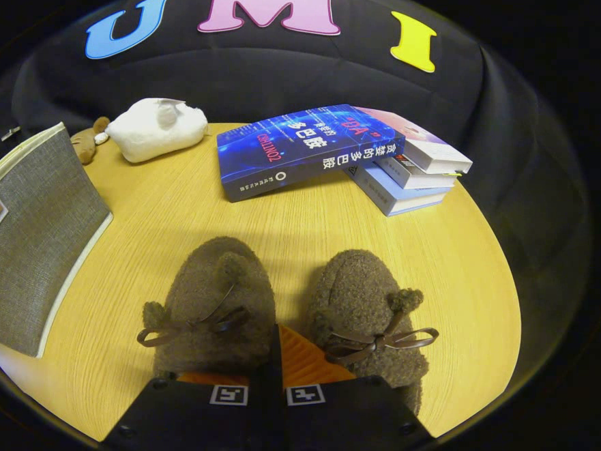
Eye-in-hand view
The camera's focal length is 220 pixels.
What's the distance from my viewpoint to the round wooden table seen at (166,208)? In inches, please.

10.2

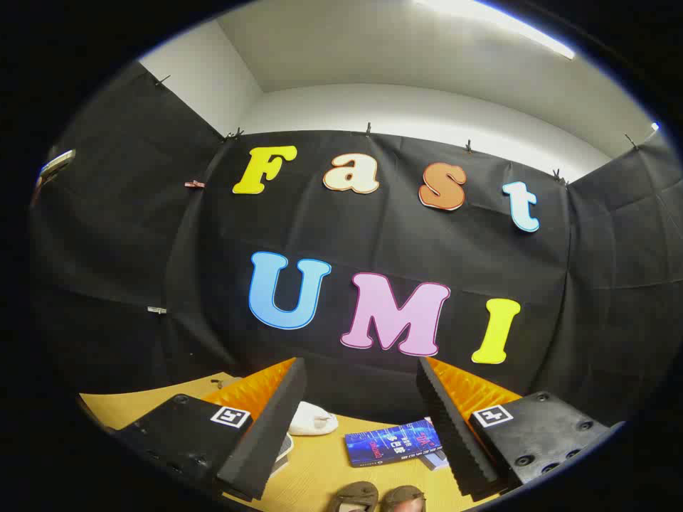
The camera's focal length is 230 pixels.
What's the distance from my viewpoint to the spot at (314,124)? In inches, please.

43.6

